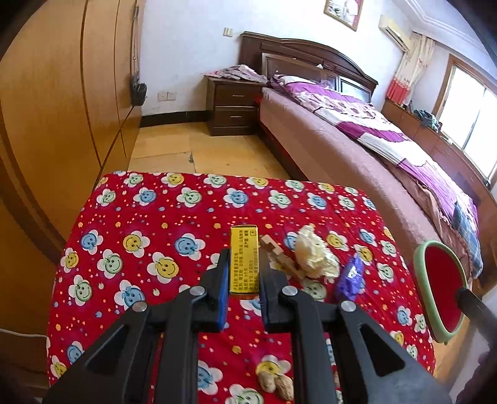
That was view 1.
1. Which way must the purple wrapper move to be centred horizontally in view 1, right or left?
Left
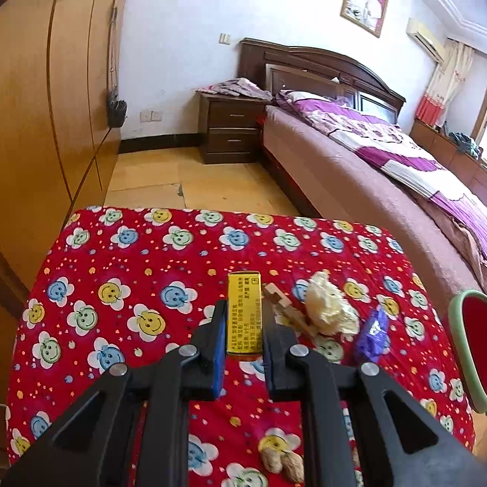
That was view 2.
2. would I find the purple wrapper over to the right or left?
Right
